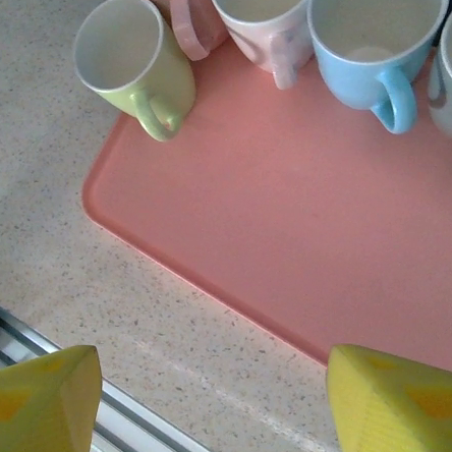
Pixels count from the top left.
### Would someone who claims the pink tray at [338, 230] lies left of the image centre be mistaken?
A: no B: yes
B

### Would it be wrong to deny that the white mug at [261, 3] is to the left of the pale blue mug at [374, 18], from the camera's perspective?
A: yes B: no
A

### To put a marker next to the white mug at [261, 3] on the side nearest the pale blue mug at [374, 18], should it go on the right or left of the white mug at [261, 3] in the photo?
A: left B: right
B

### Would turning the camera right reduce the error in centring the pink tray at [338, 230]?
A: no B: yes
B

